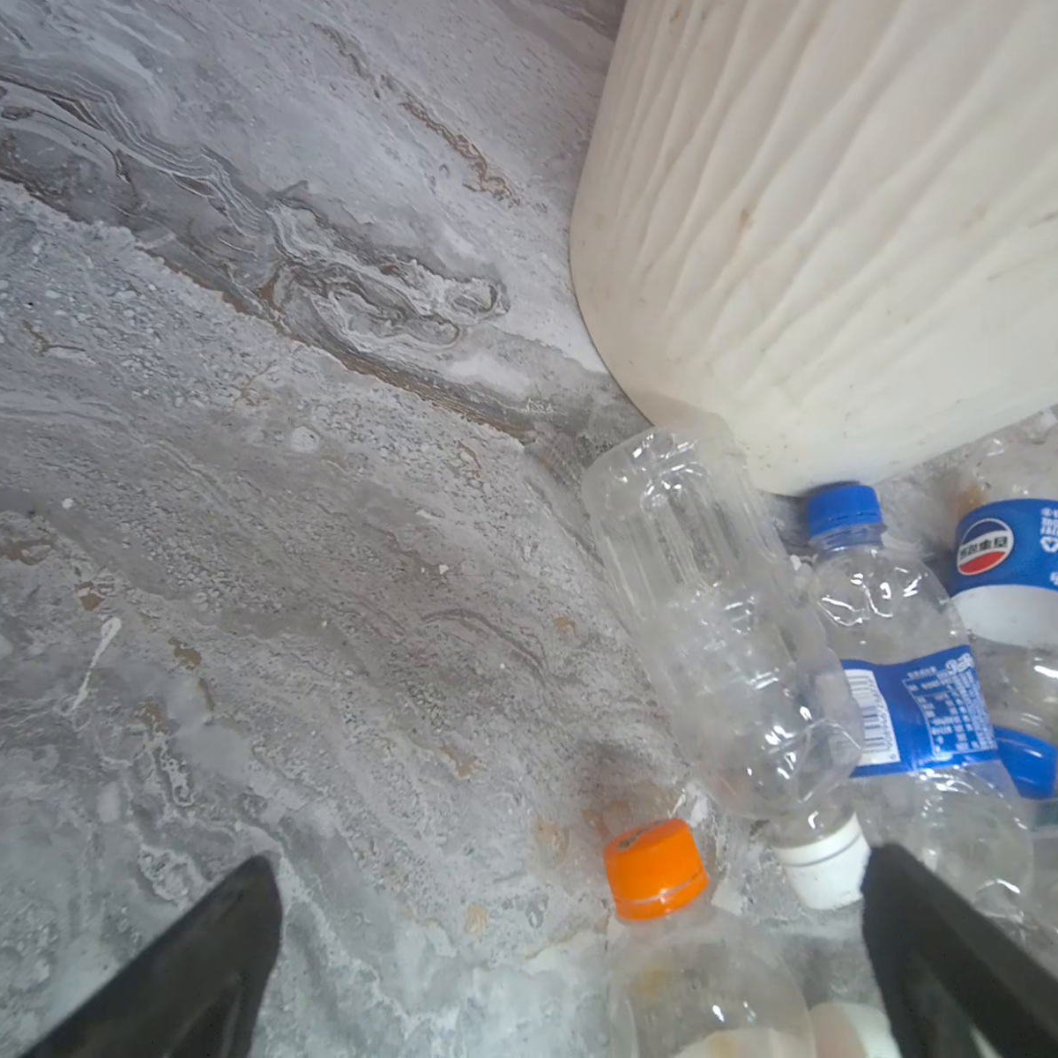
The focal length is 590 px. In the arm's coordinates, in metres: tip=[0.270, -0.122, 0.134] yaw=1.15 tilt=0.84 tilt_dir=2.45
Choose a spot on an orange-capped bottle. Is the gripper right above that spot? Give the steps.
Orange-capped bottle: pixel (657, 880)
Going straight down, the gripper lands at: (463, 823)
Offset right in the picture ≈ 0.053 m
Offset up in the picture ≈ -0.013 m
Picture right, in the arm's axes = (cos(yaw), sin(yaw)) = (cos(1.15), sin(1.15)) = (0.408, 0.913)
Picture up, in the arm's axes = (-sin(yaw), cos(yaw)) = (-0.913, 0.408)
Move = offset right * picture right + offset up * picture up = 0.053 * (0.408, 0.913) + (-0.013) * (-0.913, 0.408) = (0.033, 0.043) m
New position = tip + move = (0.270, -0.122) + (0.033, 0.043) = (0.303, -0.079) m
Distance to move = sqrt(0.033^2 + 0.043^2) = 0.054 m
Lined up (within 0.02 m)? 0.054 >= 0.02, so no
